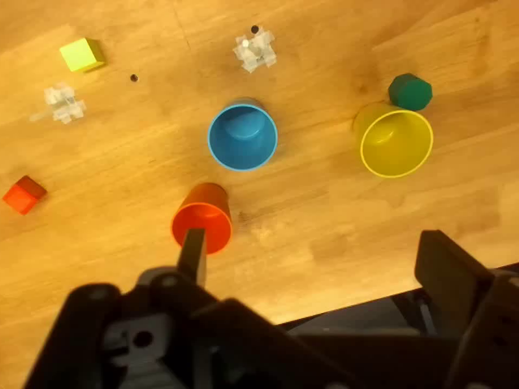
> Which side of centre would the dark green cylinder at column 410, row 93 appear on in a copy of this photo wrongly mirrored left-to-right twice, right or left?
Right
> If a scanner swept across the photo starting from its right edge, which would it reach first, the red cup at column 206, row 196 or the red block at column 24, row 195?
The red cup
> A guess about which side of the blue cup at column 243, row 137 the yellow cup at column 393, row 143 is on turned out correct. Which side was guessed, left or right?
Right
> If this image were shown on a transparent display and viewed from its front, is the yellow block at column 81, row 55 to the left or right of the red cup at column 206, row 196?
Left
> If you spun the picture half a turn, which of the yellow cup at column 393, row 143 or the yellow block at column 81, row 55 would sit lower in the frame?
The yellow block
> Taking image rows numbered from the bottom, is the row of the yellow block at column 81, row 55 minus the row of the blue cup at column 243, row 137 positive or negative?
Positive
